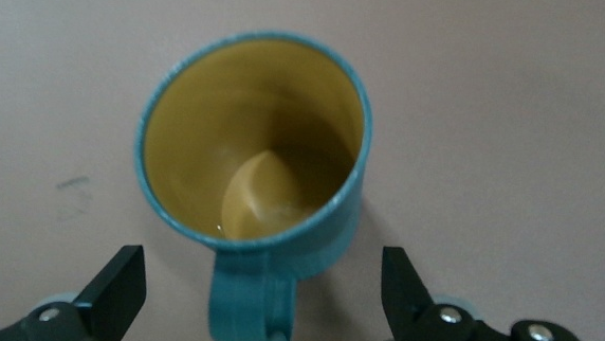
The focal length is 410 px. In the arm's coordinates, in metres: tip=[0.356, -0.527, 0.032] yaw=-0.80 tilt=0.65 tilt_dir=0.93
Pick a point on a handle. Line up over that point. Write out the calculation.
Handle: pixel (251, 311)
Spot straight below the gripper: (263, 271)
Error right in the image ≈ 0.002 m
Error up in the image ≈ -0.018 m
Image right, in the arm's axes = (cos(yaw), sin(yaw)) = (cos(-0.80), sin(-0.80)) = (0.697, -0.717)
Image up, in the arm's axes = (-sin(yaw), cos(yaw)) = (0.717, 0.697)
Move = error right · image right + error up · image up = 0.002 · (0.697, -0.717) + (-0.018) · (0.717, 0.697) = (-0.012, -0.014) m
Target = tip + move = (0.356, -0.527) + (-0.012, -0.014) = (0.344, -0.541) m
Distance to move = √((-0.012)² + (-0.014)²) = 0.018 m
Lined up before moving (within 0.02 m)? 0.018 < 0.02, so yes
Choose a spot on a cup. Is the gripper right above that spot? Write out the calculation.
Cup: pixel (256, 127)
Spot straight below the gripper: (263, 271)
Error right in the image ≈ -0.006 m
Error up in the image ≈ 0.070 m
Image right, in the arm's axes = (cos(yaw), sin(yaw)) = (cos(-0.80), sin(-0.80)) = (0.697, -0.717)
Image up, in the arm's axes = (-sin(yaw), cos(yaw)) = (0.717, 0.697)
Move = error right · image right + error up · image up = -0.006 · (0.697, -0.717) + 0.070 · (0.717, 0.697) = (0.046, 0.053) m
Target = tip + move = (0.356, -0.527) + (0.046, 0.053) = (0.402, -0.474) m
Distance to move = √(0.046² + 0.053²) = 0.070 m
Lined up (within 0.02 m)? 0.070 ≥ 0.02, so no
